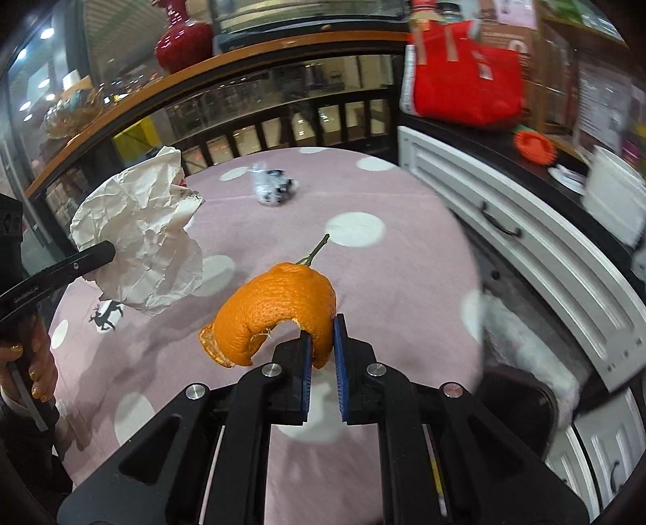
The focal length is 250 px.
Behind point (305, 475), at a greater camera distance, sits point (350, 117), by 100.8 centimeters.
From where the picture was taken, point (316, 167) is about 46.1 centimeters away.
From where the picture was taken, point (313, 384) is about 17.3 centimeters away.
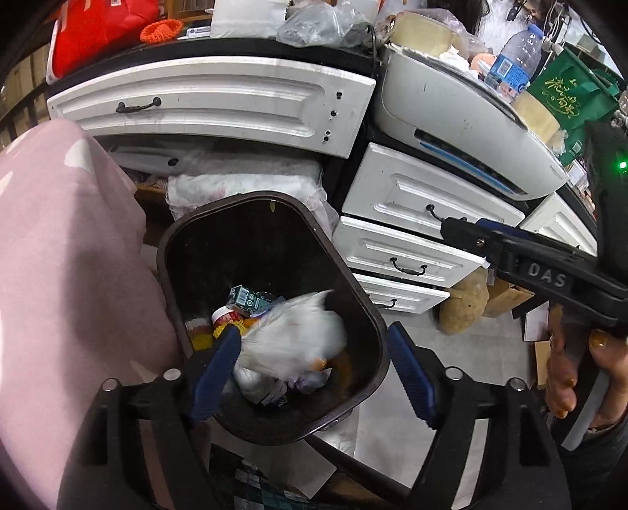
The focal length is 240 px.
Behind point (337, 346), at a greater camera distance, sits point (387, 377), by 40.9 centimeters.
From where the picture was taken, point (277, 141) is about 35.4 centimeters away.
From where the picture was taken, point (223, 206) is about 30.7 centimeters away.
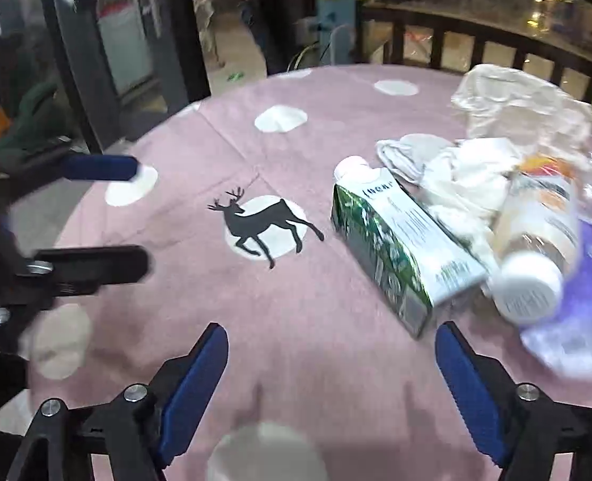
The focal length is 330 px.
Behind point (417, 206), at a greater camera distance, sits point (172, 240), by 6.8 centimeters.
From where the picture was taken, point (579, 178) is about 19.8 centimeters away.
From where the picture was taken, point (380, 267) is about 19.8 centimeters away.
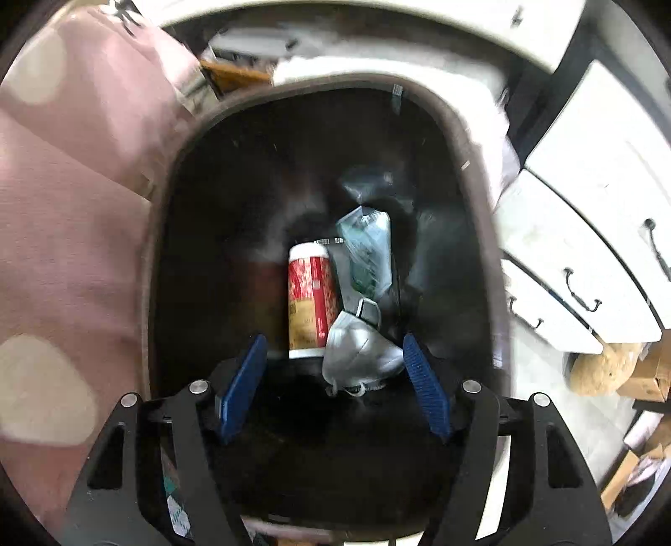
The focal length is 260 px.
Behind point (179, 258), at a greater camera distance, sits point (550, 332), by 24.7 centimeters.
From where the picture was taken, point (276, 140) is about 20.0 centimeters away.
From where the picture was taken, point (162, 390) is about 12.9 centimeters away.
